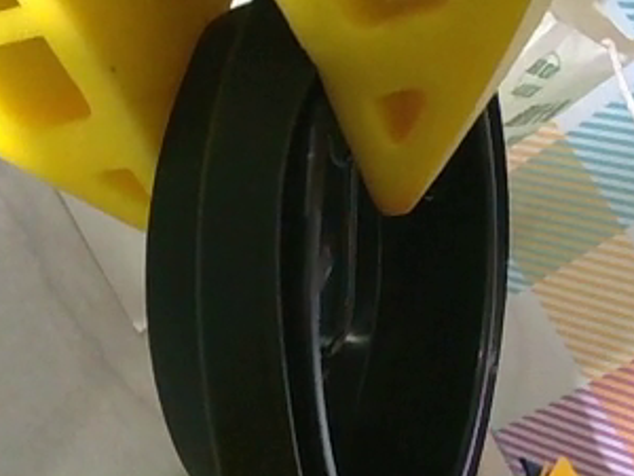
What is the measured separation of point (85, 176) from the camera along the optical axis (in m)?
0.089

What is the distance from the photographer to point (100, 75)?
7.8 cm

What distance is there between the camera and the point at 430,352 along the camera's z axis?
0.486ft

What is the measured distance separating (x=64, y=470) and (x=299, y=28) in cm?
33.8

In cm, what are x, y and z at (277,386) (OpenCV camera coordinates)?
(-0.4, 1.4, 7.9)

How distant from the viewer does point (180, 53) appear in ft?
0.282

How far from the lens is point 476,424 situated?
5.57 inches

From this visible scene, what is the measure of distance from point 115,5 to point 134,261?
0.371 m

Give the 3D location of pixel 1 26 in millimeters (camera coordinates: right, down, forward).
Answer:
(-29, -19, 76)

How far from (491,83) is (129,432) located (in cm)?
36.7

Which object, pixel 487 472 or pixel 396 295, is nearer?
pixel 396 295

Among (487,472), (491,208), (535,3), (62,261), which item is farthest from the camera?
(487,472)

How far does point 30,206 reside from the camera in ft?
1.438

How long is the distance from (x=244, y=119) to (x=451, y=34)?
0.020m

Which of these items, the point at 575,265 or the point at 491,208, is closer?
the point at 491,208

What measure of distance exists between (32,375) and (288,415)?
1.095ft

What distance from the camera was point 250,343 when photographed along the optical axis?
0.249 ft

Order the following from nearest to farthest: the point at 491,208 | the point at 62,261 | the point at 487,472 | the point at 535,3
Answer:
the point at 535,3 < the point at 491,208 < the point at 62,261 < the point at 487,472

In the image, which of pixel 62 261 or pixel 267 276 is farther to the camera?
pixel 62 261

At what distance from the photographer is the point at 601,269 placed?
640 mm

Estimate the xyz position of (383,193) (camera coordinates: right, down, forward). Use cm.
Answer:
(0.7, -0.4, 8.4)

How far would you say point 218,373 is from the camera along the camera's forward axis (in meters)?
0.078
